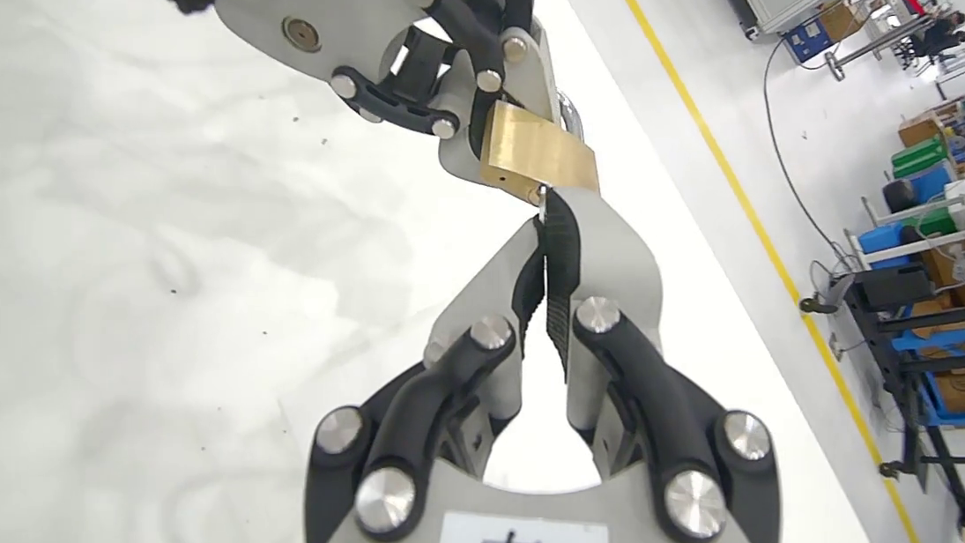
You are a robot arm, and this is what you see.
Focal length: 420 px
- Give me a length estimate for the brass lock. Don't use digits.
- Forty-four millimetres.
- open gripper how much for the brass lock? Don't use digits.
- Twenty-eight millimetres.
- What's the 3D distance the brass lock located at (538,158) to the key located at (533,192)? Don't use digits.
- Twelve millimetres.
